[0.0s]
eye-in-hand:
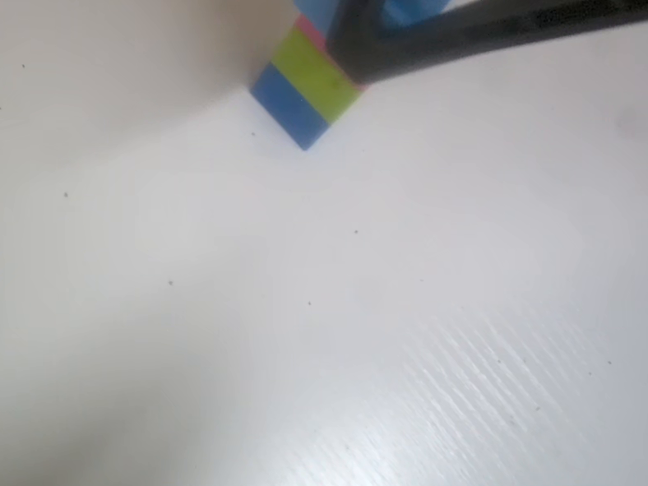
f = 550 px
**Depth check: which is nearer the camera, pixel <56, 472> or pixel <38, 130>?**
pixel <56, 472>

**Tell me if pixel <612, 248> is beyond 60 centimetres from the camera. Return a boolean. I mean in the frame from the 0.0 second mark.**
False

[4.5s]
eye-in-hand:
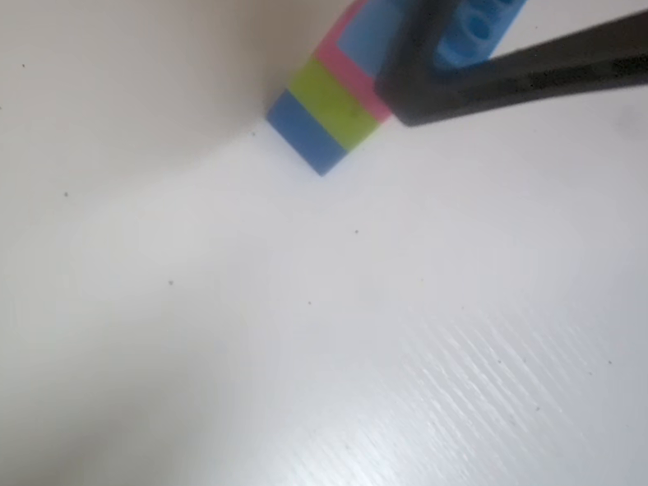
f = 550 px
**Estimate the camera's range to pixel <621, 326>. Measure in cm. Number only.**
27

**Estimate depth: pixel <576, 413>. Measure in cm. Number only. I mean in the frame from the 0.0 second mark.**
24

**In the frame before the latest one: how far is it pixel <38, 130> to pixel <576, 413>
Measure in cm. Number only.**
22

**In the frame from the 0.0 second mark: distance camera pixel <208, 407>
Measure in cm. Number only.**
17

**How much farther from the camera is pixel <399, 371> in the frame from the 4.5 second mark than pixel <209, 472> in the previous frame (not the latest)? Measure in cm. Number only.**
5

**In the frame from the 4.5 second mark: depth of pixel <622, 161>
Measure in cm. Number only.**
31

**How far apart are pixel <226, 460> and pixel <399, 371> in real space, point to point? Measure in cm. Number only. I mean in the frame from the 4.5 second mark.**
7

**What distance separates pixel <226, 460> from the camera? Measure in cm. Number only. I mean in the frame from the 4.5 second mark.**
17

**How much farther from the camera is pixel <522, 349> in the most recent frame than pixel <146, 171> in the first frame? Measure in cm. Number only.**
6

